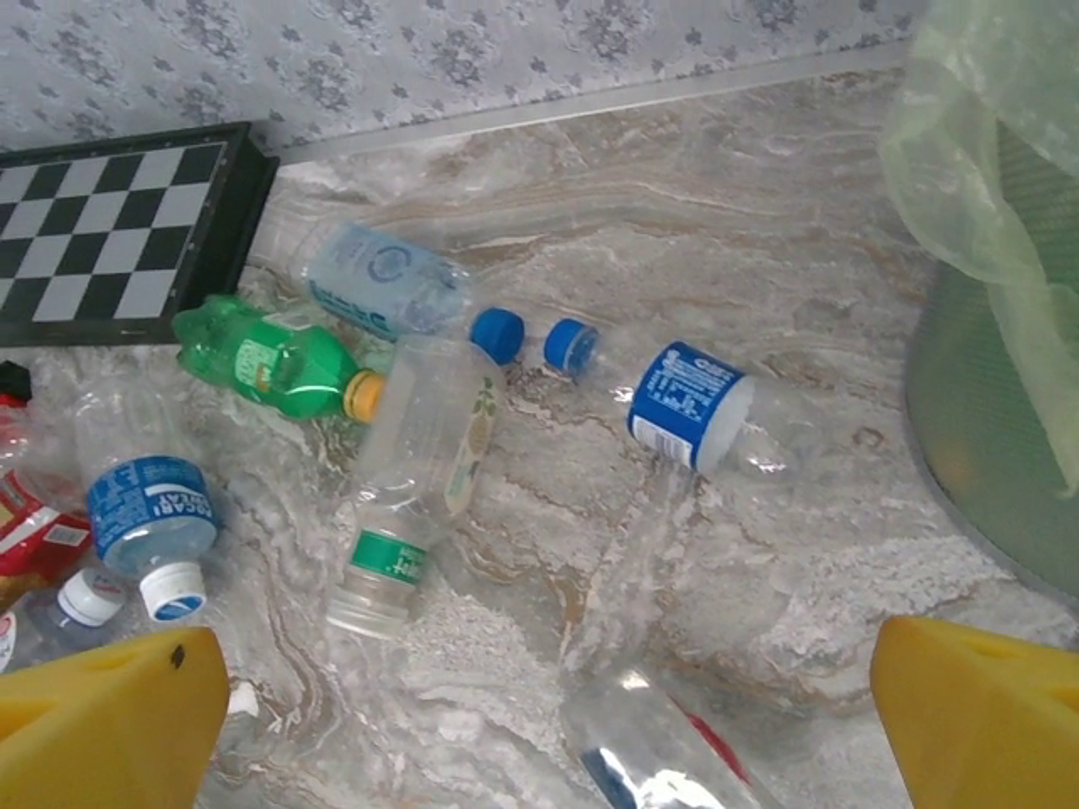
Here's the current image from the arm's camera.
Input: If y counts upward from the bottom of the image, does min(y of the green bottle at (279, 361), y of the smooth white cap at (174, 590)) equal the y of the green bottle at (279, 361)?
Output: No.
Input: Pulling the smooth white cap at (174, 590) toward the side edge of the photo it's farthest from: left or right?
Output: Right.
